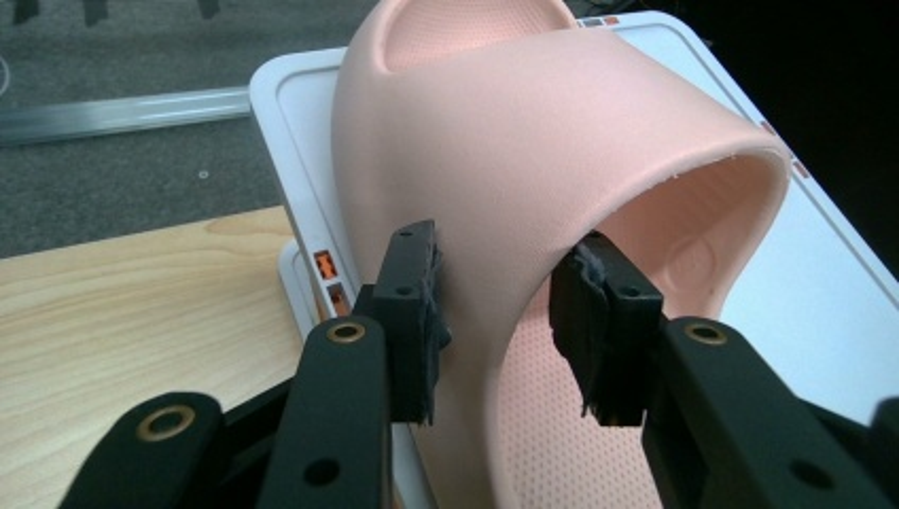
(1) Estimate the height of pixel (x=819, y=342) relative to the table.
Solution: It's 17.0 centimetres up.
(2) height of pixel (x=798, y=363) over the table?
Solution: Its height is 17.0 centimetres.
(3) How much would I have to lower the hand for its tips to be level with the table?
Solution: I'd estimate 21.1 centimetres.
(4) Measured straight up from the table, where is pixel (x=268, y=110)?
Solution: Its height is 16.9 centimetres.
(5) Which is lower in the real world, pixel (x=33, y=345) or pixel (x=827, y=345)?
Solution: It's pixel (x=33, y=345).
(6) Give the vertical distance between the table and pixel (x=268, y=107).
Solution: Its height is 16.9 centimetres.
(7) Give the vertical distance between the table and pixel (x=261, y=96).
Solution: It's 16.9 centimetres up.
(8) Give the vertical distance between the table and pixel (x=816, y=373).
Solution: Its height is 17.0 centimetres.
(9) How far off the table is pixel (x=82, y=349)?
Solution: It's 0.0 centimetres up.
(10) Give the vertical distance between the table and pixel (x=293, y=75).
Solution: It's 16.9 centimetres up.
